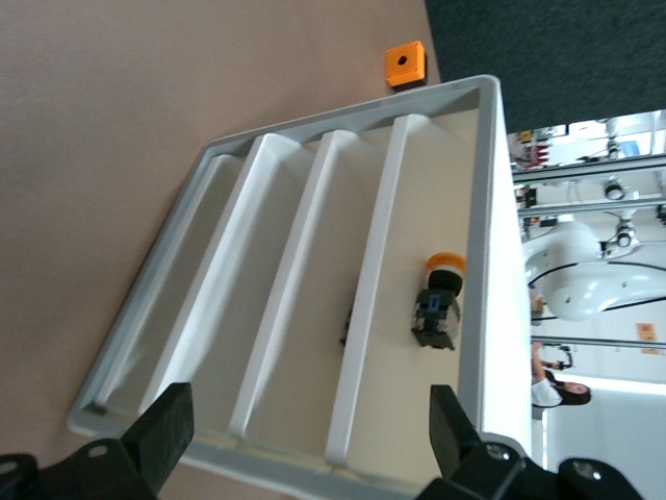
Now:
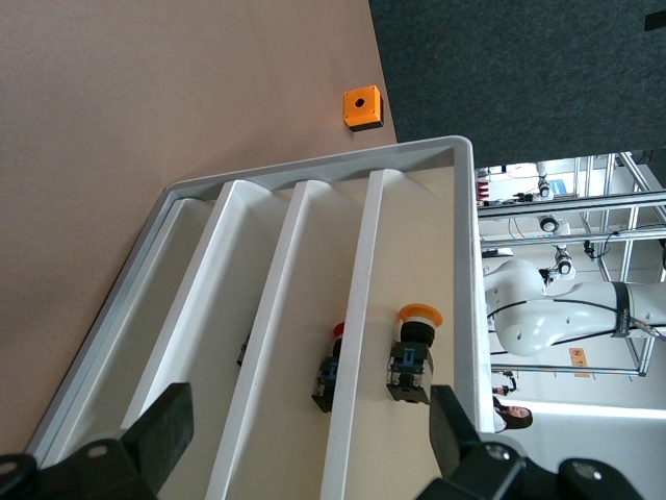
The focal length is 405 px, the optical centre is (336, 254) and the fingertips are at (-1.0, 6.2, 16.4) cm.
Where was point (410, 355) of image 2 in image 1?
[435, 302]
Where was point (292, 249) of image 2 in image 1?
[318, 200]
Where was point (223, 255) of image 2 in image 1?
[254, 208]
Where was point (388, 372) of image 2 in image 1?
[413, 318]
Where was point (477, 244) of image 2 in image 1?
[498, 184]
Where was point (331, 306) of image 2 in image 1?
[360, 259]
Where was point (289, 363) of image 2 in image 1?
[315, 307]
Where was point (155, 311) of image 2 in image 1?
[193, 262]
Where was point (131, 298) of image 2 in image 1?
[171, 251]
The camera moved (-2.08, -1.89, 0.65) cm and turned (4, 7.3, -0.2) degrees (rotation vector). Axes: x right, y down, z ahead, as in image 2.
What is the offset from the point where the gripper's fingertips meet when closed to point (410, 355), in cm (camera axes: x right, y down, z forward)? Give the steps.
In image 1: (435, 302)
Lens distortion: small
With the camera's turn undone = (435, 302) rotated by (-4, -7.3, 0.2) degrees = (382, 330)
Shift in x = 382 - 410 = -28 px
Pixels from centre = 382 - 336 = 46 px
Depth = (focal length * move right - pixels from centre * move ahead) / shift = (405 * (-2.08) - 46 * 0.65) / (-28) = (-842.4 - 29.9) / (-28) = -872.3 / (-28) = 31.2 cm
Right of the camera = (x - centre x) * depth / focal length = (410 - 336) * 31.2 / 405 = 5.7 cm
Down from the camera = (y - centre y) * depth / focal length = (355 - 254) * 31.2 / 405 = 7.8 cm
From the fingertips = (right, down, depth) - fingertips = (5.7, 7.8, 31.2) - (-1.0, 6.2, 16.4) = (6.7, 1.6, 14.8) cm
Between the fingers? no
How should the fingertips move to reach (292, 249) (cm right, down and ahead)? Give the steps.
In image 1: (318, 200)
Lens distortion: small
With the camera's turn undone = (318, 200) rotated by (-4, -7.3, 0.2) degrees = (266, 228)
Shift in x = 266 - 292 = -26 px
Pixels from centre = 266 - 336 = -70 px
Depth = (focal length * move right - pixels from centre * move ahead) / shift = (405 * (-2.08) - (-70) * 0.65) / (-26) = (-842.4 - (-45.5)) / (-26) = -796.9 / (-26) = 30.6 cm
Right of the camera = (x - centre x) * depth / focal length = (292 - 336) * 30.6 / 405 = -3.3 cm
Down from the camera = (y - centre y) * depth / focal length = (249 - 254) * 30.6 / 405 = -0.4 cm
From the fingertips = (right, down, depth) - fingertips = (-3.3, -0.4, 30.6) - (-1.0, 6.2, 16.4) = (-2.3, -6.6, 14.2) cm
Between the fingers? no
